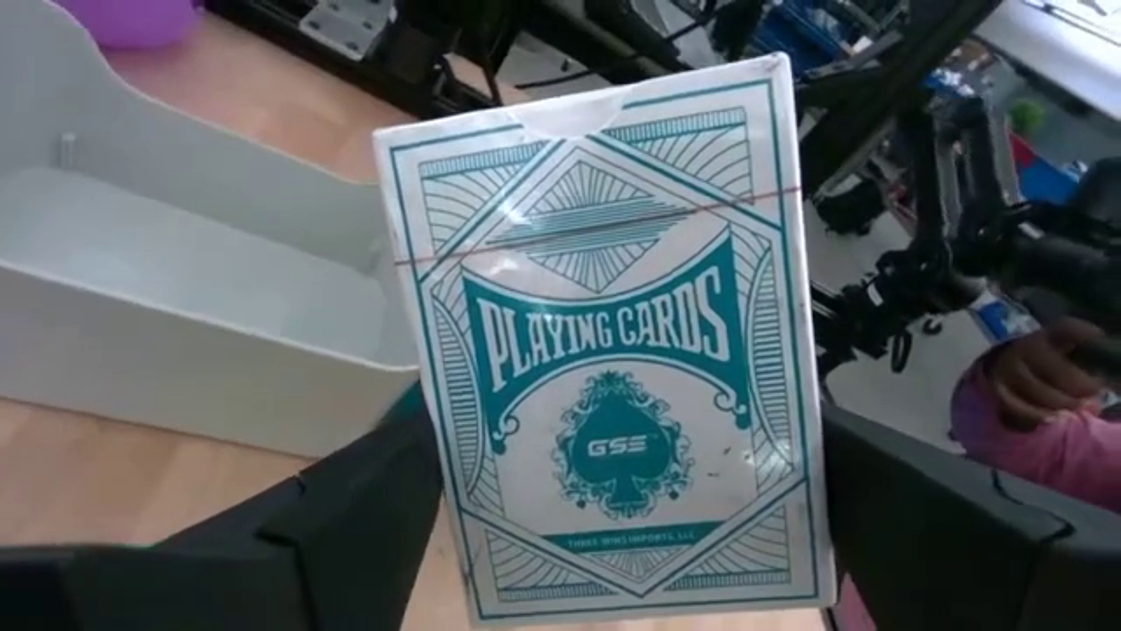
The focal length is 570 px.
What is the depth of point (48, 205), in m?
0.26
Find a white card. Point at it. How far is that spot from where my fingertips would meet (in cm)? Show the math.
Where the fingertips would meet: pixel (617, 420), depth ~ 11.0 cm
White card: pixel (598, 207), depth ~ 8.7 cm
Forward = object depth - fingertip depth = 8.7 - 11.0 = -2.3 cm
Right of the fingertips ~ -0.5 cm
Down from the fingertips ~ -3.6 cm
Straight-line distance = sqrt(forward**2 + right**2 + down**2) = sqrt((-2.3)**2 + (-0.5)**2 + (-3.6)**2) = 4.3 cm
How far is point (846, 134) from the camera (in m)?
0.51
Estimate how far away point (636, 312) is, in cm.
8.9
